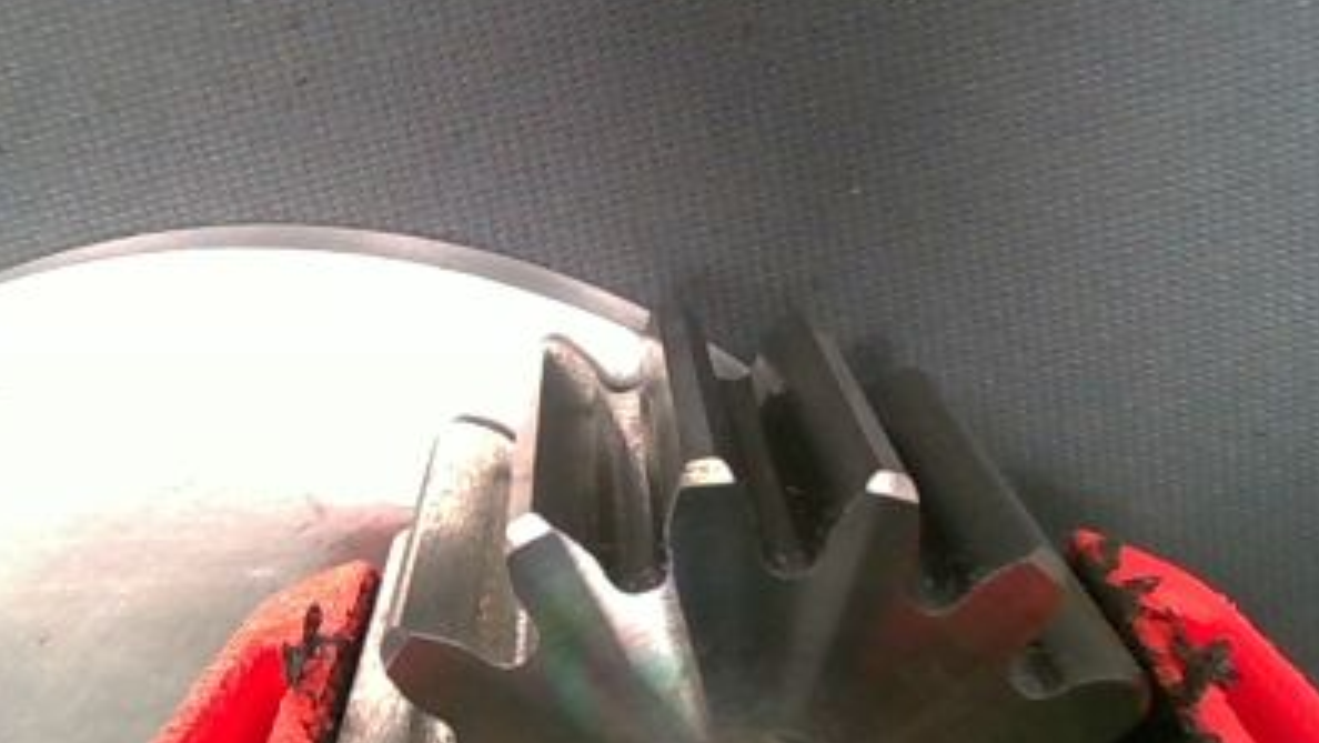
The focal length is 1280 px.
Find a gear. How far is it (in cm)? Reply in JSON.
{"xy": [737, 698], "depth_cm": 7.2}
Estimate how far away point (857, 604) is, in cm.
7.1
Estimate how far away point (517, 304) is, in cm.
9.8
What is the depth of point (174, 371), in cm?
9.9
